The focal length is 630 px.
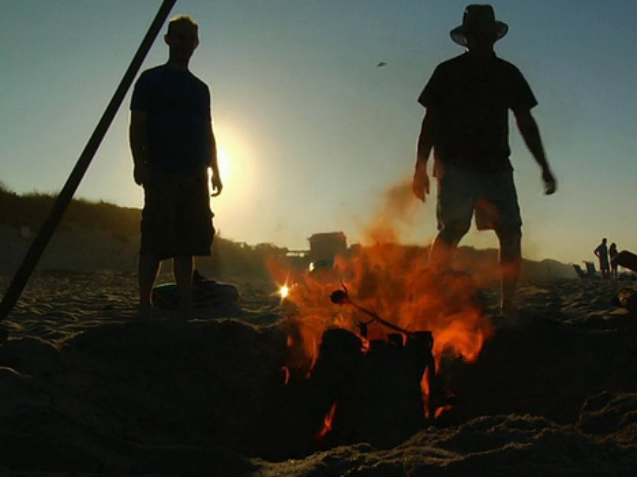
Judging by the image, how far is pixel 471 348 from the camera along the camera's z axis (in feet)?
12.7

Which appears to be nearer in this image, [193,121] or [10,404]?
[10,404]

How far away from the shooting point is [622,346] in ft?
11.0

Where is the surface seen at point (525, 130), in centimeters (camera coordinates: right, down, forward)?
(155, -81, 467)

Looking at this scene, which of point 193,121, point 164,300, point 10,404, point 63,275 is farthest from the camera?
point 63,275

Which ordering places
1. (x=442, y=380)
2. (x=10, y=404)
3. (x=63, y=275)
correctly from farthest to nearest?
(x=63, y=275) → (x=442, y=380) → (x=10, y=404)

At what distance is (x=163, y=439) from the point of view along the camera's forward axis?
8.09 ft

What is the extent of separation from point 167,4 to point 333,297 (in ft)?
6.29

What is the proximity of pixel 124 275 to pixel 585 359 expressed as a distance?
1212 centimetres

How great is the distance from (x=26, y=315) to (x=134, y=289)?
5.49 metres

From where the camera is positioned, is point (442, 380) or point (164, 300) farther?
point (164, 300)

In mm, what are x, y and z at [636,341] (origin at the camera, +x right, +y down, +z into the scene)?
(1753, 568, 3433)

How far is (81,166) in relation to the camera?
3444 mm

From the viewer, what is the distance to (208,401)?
9.98 feet

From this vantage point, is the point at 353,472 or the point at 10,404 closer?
the point at 353,472

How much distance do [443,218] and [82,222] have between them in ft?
56.4

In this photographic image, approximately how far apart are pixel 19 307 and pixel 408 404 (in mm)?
4170

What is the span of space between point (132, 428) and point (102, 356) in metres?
0.74

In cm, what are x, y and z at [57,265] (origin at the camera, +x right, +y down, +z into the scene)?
(-690, 71, 1680)

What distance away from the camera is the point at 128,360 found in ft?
10.2

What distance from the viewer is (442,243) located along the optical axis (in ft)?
14.9

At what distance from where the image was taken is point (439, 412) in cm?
288

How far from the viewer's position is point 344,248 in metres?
21.8
